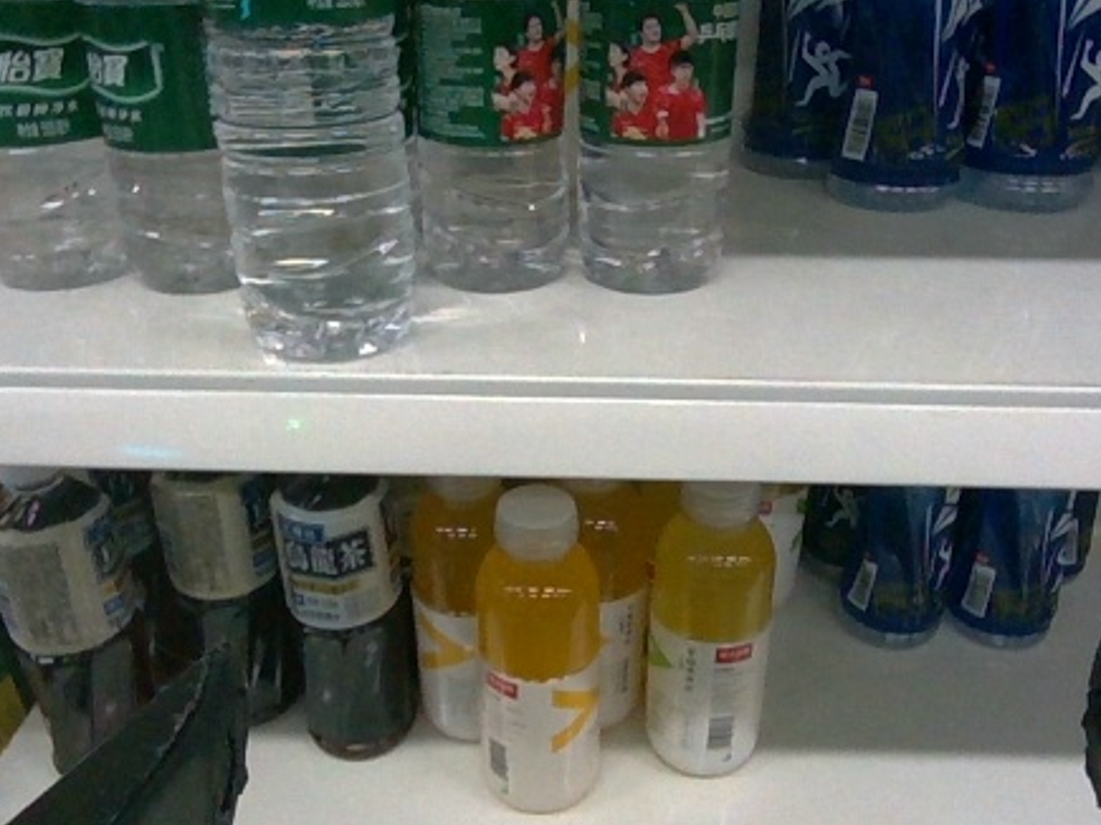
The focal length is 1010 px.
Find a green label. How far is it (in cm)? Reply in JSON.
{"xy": [659, 54], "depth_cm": 37.3}
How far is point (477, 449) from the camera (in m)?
0.357
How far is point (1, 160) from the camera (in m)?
0.403
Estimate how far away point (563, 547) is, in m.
0.482
